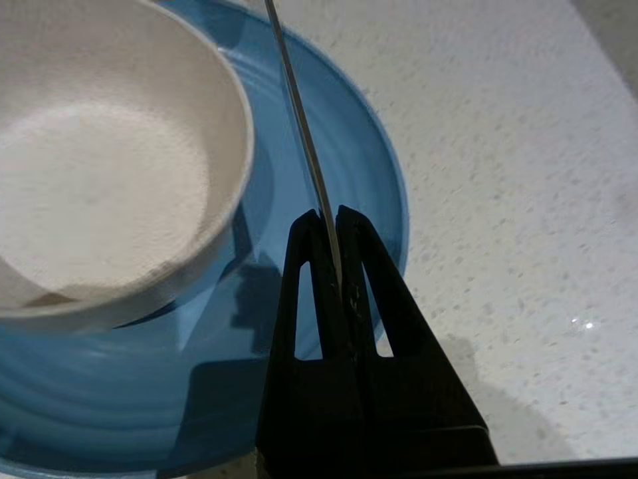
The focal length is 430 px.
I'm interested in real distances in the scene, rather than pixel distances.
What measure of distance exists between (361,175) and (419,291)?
59mm

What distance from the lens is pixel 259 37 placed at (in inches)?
8.23

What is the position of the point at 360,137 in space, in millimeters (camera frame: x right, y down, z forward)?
(18, -46, 198)

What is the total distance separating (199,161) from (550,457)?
0.631ft

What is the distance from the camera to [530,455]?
0.178m

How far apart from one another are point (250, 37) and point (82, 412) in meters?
0.177

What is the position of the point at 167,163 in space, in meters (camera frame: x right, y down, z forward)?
(-0.065, -0.032, 0.183)

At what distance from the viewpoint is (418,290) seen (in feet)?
0.650

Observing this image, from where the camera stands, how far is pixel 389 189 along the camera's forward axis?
0.617 feet

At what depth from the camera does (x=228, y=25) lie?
207 mm

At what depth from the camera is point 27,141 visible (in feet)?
0.572

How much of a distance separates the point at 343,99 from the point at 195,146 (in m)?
0.071

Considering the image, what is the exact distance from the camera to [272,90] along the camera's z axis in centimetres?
21.2

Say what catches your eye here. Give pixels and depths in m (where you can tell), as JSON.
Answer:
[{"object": "spoon", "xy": [304, 134]}, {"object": "plate", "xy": [343, 165], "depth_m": 0.199}, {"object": "bowl", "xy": [77, 165]}]

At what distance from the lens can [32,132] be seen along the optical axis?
0.176 m
